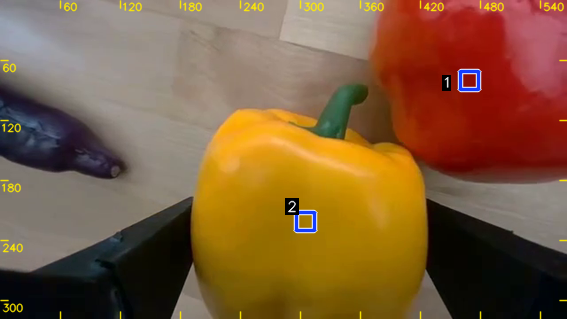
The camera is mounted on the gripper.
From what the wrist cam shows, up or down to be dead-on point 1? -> Up
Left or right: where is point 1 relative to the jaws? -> Right
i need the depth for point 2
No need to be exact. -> Around 3 in
